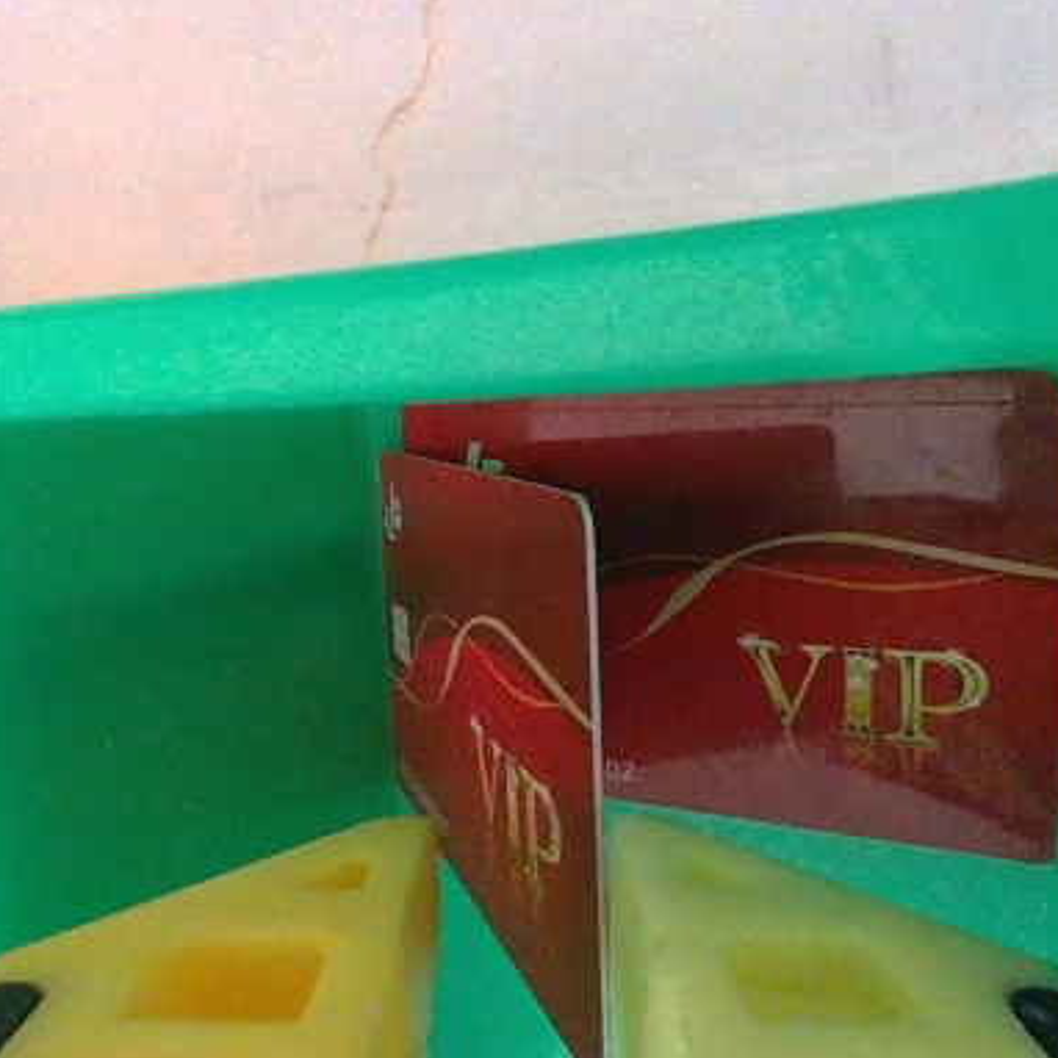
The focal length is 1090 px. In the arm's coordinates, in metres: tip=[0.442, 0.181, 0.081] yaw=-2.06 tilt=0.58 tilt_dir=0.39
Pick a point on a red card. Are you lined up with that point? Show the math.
Red card: at (488, 552)
Going straight down, the gripper lands at: (593, 809)
Gap right in the image ≈ -0.018 m
Gap up in the image ≈ 0.022 m
Image right, in the arm's axes = (cos(yaw), sin(yaw)) = (cos(-2.06), sin(-2.06)) = (-0.470, -0.883)
Image up, in the arm's axes = (-sin(yaw), cos(yaw)) = (0.883, -0.470)
Move = gap right × image right + gap up × image up = -0.018 × (-0.470, -0.883) + 0.022 × (0.883, -0.470) = (0.028, 0.006) m
Goal = tip + move = (0.442, 0.181) + (0.028, 0.006) = (0.470, 0.187) m
Distance to move = √(0.028² + 0.006²) = 0.029 m
Lined up (within 0.02 m)? 0.029 ≥ 0.02, so no
